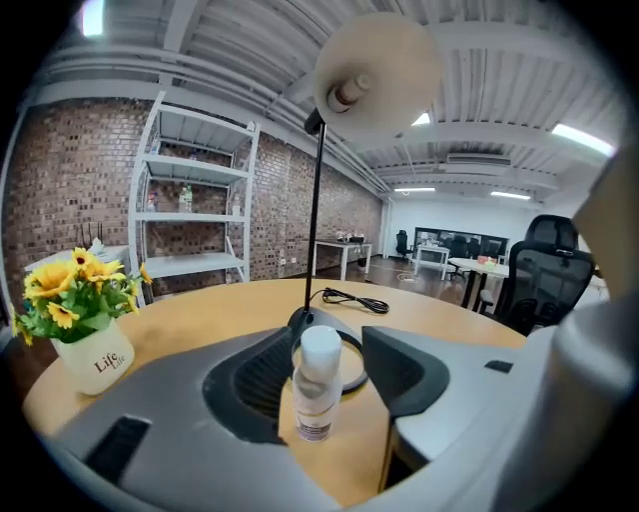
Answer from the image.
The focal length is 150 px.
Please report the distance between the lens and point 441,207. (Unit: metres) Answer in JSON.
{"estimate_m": 4.21}

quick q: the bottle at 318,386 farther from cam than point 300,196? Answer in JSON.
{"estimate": false}

